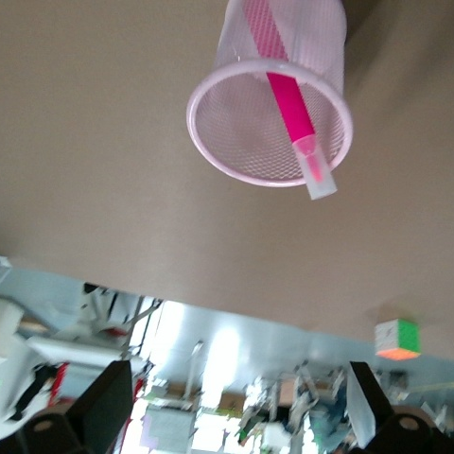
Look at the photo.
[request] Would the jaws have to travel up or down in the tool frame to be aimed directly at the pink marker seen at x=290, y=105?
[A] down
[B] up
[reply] B
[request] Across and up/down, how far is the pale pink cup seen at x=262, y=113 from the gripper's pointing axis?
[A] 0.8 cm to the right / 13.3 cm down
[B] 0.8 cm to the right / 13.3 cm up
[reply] B
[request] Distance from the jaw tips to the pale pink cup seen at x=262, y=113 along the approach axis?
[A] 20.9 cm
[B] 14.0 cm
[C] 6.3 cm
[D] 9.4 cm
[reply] D
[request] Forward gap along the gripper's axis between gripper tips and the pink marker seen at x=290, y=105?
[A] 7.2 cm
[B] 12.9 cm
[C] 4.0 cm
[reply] C
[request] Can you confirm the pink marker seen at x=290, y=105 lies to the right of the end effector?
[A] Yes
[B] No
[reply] A
